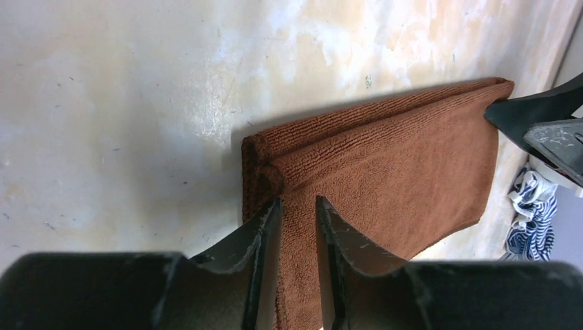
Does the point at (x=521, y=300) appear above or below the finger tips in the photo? Below
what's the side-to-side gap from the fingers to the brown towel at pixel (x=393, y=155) Right 6.6 cm
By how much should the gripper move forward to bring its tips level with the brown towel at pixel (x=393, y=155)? 5.4 cm
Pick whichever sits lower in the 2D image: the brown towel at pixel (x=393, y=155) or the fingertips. The fingertips
